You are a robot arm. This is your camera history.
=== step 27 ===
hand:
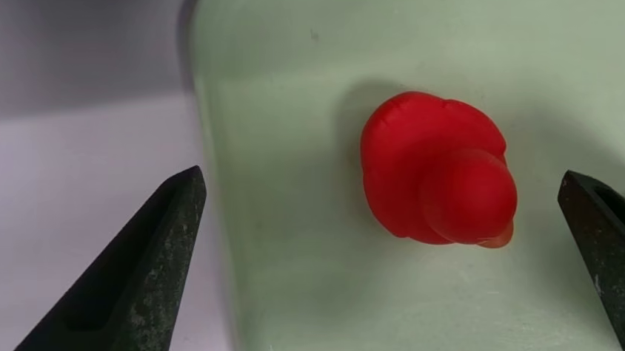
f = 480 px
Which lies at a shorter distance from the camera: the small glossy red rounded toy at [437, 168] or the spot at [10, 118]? the small glossy red rounded toy at [437, 168]
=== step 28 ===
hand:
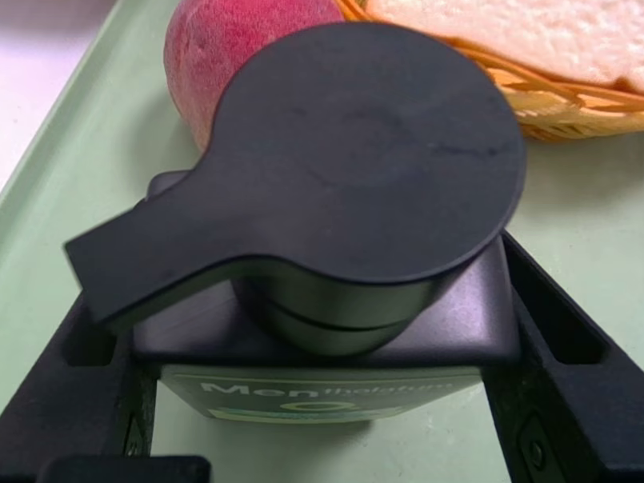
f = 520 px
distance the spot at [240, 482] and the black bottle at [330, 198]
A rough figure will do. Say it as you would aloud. five inches
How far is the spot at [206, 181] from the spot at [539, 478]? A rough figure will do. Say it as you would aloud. three inches
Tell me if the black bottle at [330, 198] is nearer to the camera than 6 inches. yes
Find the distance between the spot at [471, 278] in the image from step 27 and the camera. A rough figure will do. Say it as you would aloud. six inches
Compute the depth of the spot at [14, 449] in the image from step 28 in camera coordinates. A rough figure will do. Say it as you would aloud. three inches
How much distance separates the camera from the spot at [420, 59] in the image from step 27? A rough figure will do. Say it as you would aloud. six inches
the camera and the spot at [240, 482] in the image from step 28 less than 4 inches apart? no
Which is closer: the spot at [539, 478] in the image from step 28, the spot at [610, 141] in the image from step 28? the spot at [539, 478] in the image from step 28
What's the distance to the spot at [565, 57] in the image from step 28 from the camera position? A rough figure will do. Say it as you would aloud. eight inches
